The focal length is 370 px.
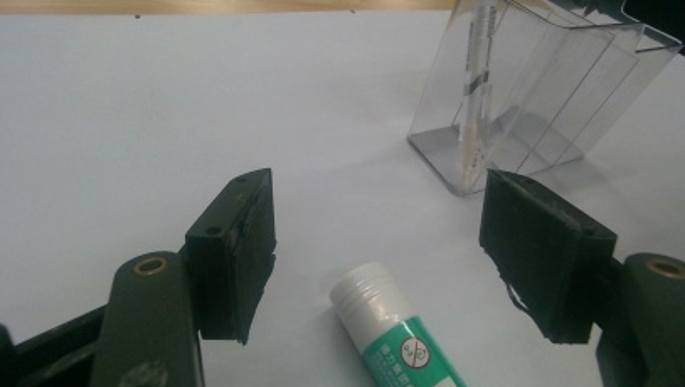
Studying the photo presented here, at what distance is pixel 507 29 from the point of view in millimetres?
159

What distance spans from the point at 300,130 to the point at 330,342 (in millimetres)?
134

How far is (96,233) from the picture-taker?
6.27 inches

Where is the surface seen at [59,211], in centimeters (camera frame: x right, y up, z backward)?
(-12.8, -0.8, -16.3)

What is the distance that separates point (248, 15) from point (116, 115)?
17.3 cm

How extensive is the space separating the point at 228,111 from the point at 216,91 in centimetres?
2.4

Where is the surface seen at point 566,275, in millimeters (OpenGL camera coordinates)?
(40, -15, -65)

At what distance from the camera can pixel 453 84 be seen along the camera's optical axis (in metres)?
0.20

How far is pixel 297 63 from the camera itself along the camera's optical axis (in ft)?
0.95

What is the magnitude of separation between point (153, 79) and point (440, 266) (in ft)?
0.71

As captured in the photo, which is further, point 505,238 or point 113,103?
point 113,103

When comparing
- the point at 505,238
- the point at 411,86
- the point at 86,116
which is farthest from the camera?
the point at 411,86

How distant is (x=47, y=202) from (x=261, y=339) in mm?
118

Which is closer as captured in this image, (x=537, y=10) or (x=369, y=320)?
(x=369, y=320)

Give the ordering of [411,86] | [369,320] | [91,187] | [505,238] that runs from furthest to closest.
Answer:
[411,86]
[91,187]
[369,320]
[505,238]

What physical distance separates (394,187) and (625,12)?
7.09 inches

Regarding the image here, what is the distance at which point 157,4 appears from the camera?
1.182ft

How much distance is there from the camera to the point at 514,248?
0.08 meters

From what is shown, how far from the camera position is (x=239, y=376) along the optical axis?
0.429ft

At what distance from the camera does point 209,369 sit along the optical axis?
0.13m

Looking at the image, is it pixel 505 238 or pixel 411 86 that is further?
pixel 411 86

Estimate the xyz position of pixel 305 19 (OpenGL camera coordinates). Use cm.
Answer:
(-3.6, 16.8, -34.9)

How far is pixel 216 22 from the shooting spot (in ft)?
1.03
